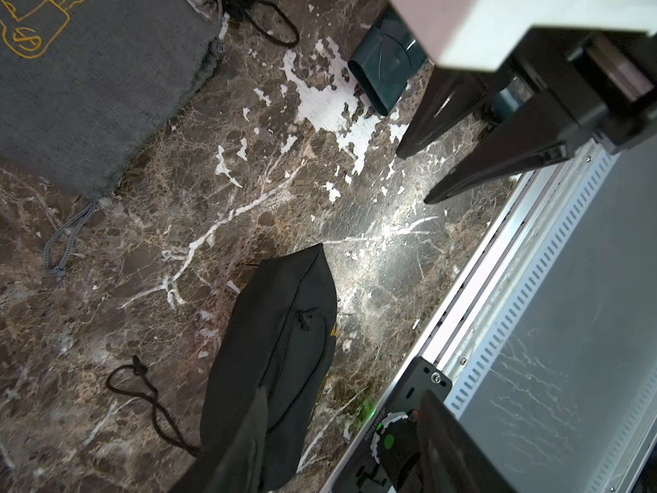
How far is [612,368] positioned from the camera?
1.530ft

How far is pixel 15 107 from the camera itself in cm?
23.3

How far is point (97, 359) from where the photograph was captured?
27.7cm

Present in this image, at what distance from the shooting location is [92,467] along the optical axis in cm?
28.4

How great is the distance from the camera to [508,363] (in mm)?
405

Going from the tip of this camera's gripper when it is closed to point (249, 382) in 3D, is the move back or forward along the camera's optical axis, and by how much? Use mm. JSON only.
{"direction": "forward", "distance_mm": 133}

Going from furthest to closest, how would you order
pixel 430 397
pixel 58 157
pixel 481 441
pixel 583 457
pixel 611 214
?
pixel 583 457 > pixel 611 214 > pixel 481 441 > pixel 58 157 > pixel 430 397

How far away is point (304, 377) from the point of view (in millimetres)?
238

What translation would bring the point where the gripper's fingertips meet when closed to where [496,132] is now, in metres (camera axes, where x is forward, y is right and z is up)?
(0.029, 0.074, 0.100)

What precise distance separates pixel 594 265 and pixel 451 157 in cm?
32.0

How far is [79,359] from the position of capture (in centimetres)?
27.4

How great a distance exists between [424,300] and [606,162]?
1.233ft

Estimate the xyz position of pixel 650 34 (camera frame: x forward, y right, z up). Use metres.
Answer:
(0.088, 0.109, 0.067)

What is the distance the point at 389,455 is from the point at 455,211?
29.5 centimetres

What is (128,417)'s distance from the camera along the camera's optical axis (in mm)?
288

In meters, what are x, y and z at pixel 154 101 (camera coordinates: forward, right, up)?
(0.257, -0.157, 0.123)

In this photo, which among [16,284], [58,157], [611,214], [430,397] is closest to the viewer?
[430,397]

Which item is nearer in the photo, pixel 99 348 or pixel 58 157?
pixel 58 157

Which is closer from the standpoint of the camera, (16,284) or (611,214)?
(16,284)

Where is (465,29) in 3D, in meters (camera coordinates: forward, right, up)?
(0.065, 0.033, 0.049)

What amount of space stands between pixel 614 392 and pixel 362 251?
1.806 feet

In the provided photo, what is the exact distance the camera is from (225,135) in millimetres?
287

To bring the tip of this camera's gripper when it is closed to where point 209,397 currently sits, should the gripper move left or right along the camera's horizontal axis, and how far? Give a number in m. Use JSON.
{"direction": "left", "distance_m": 0.106}

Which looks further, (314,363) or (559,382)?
(559,382)

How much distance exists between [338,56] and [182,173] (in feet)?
0.675

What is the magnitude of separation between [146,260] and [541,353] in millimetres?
553

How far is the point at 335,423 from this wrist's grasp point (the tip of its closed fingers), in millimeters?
295
